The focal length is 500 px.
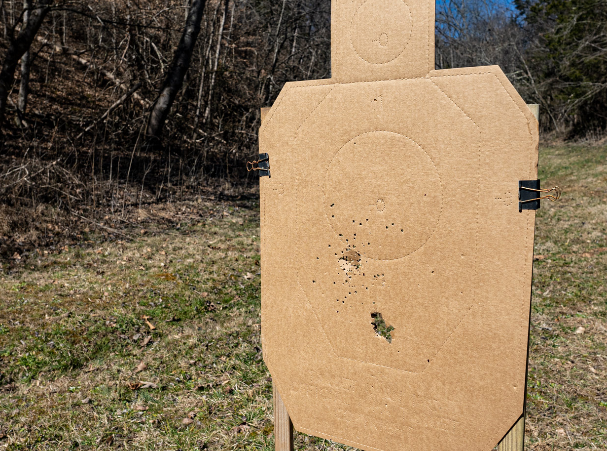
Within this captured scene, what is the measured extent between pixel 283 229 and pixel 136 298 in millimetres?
3345

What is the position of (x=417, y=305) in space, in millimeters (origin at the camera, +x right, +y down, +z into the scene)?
(350, 246, 1557)

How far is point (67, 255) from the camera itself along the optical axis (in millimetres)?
5764

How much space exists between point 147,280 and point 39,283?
1046mm

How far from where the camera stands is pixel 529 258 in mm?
1391

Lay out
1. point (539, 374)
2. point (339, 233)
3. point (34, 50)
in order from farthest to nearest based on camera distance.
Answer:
1. point (34, 50)
2. point (539, 374)
3. point (339, 233)

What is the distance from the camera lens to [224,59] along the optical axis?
12714 mm

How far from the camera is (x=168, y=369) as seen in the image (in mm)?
3605

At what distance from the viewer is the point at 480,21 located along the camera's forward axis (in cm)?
3122

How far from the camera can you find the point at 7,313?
419 centimetres

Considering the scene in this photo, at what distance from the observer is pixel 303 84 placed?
5.50ft

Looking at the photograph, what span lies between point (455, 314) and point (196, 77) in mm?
11180

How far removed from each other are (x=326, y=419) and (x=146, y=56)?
422 inches

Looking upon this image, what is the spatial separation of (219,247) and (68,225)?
1980 mm

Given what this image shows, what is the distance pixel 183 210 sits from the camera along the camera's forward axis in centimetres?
812

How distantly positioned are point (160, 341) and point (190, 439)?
130 centimetres

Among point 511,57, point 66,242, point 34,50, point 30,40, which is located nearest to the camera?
point 66,242

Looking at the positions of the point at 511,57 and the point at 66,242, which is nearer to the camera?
the point at 66,242

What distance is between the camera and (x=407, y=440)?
1603mm

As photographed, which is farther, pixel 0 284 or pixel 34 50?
pixel 34 50

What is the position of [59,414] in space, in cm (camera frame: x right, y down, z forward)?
(-149, 115, 302)

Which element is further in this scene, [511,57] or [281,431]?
[511,57]

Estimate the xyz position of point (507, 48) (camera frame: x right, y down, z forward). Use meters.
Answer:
(11.22, -9.74, 28.08)
